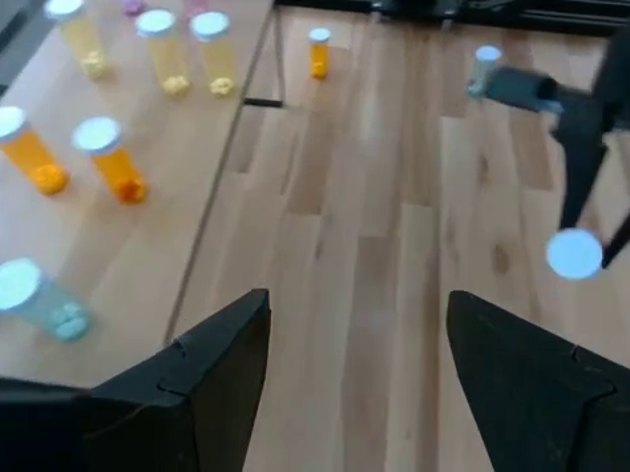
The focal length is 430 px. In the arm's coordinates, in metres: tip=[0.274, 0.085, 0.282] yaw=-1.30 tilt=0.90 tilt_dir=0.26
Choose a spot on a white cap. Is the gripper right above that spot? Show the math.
White cap: at (96, 137)
Spot straight below the gripper: (339, 444)
Error right in the picture: about -0.147 m
Error up in the picture: about 0.142 m
Picture right, in the arm's axes = (cos(yaw), sin(yaw)) = (cos(-1.30), sin(-1.30)) = (0.267, -0.964)
Picture up, in the arm's axes = (-sin(yaw), cos(yaw)) = (0.964, 0.267)
Move = error right * picture right + error up * picture up = -0.147 * (0.267, -0.964) + 0.142 * (0.964, 0.267) = (0.098, 0.180) m
Target = tip + move = (0.274, 0.085) + (0.098, 0.180) = (0.372, 0.265) m
Length of the move = sqrt(0.098^2 + 0.180^2) = 0.205 m
Lined up (within 0.02 m)? 0.205 >= 0.02, so no
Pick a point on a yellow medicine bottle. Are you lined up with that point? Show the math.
Yellow medicine bottle: at (4, 128)
Spot straight below the gripper: (339, 444)
Error right in the picture: about -0.205 m
Error up in the picture: about 0.148 m
Picture right, in the arm's axes = (cos(yaw), sin(yaw)) = (cos(-1.30), sin(-1.30)) = (0.267, -0.964)
Picture up, in the arm's axes = (-sin(yaw), cos(yaw)) = (0.964, 0.267)
Move = error right * picture right + error up * picture up = -0.205 * (0.267, -0.964) + 0.148 * (0.964, 0.267) = (0.088, 0.237) m
Target = tip + move = (0.274, 0.085) + (0.088, 0.237) = (0.362, 0.322) m
Length of the move = sqrt(0.088^2 + 0.237^2) = 0.253 m
Lined up (within 0.02 m)? 0.253 >= 0.02, so no
